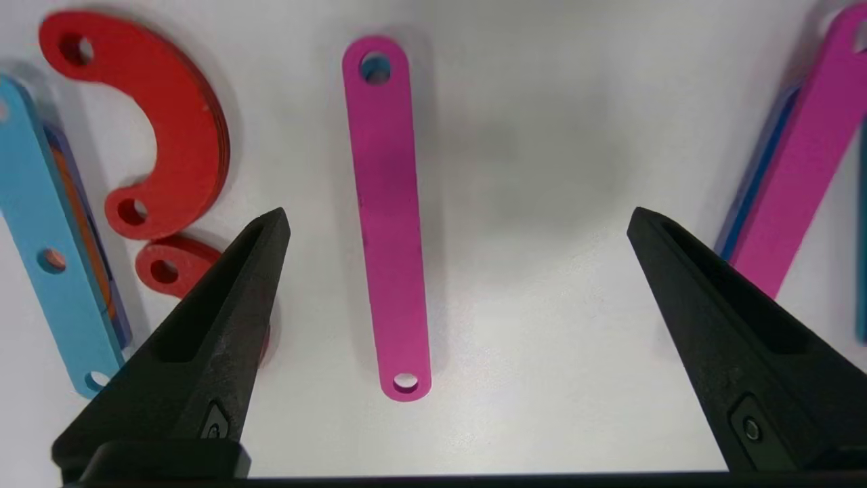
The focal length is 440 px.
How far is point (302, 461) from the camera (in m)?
0.195
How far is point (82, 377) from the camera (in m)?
0.165
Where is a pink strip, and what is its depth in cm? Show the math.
Pixel: (390, 216)
Endpoints: (373, 36), (403, 401)
Apparent span = √((403 − 373)² + (401 − 36)²) = 366 px
Actual span ≈ 13.0 cm
Distance = focal length × actual span / apparent span = 440 × 13.0 / 366 = 15.6 cm
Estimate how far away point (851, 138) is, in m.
0.136
